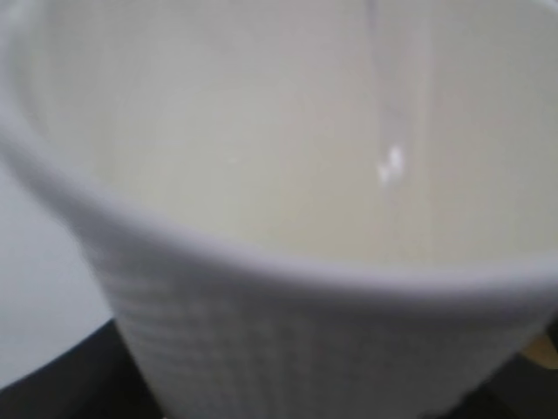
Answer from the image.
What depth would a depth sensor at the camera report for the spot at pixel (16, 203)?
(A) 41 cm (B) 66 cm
A
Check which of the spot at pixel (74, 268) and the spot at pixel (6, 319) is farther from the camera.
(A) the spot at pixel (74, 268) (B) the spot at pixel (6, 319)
A
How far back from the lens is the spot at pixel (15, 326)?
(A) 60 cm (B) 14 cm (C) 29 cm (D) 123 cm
C
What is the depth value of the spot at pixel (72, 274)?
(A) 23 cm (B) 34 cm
B
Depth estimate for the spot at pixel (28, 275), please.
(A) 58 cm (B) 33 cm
B
